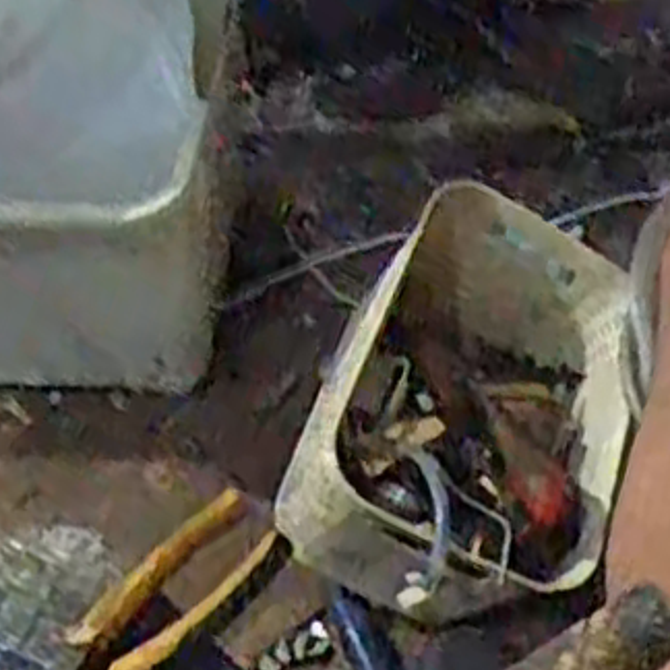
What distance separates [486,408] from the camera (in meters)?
0.922

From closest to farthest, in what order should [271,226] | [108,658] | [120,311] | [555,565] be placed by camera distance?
[108,658] → [555,565] → [120,311] → [271,226]

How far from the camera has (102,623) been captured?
1.891ft

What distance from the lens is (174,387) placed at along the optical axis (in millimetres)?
1074

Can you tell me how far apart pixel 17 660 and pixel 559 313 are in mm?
552

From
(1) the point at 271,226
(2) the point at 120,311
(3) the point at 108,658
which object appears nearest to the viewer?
(3) the point at 108,658

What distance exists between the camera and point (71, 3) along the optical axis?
0.832 meters

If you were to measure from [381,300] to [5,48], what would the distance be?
0.947ft

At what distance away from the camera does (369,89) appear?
128.0cm

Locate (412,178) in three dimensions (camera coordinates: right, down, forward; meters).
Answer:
(0.076, -0.151, 1.301)

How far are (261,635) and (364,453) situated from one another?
169 mm

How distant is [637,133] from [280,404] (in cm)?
42.2

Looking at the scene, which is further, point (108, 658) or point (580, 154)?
point (580, 154)

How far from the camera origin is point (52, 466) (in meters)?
1.076

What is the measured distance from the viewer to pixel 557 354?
40.53 inches

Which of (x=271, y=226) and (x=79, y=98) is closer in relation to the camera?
(x=79, y=98)

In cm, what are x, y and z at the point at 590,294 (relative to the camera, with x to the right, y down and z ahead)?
(19.4, -3.1, 100.6)

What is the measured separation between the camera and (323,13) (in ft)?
4.120

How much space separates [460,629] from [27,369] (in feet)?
1.417

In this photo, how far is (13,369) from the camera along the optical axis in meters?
1.113

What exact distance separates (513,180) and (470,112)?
80 mm

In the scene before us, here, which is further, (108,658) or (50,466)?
(50,466)

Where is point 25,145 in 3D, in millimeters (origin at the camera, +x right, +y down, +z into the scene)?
(-193, -118, 859)
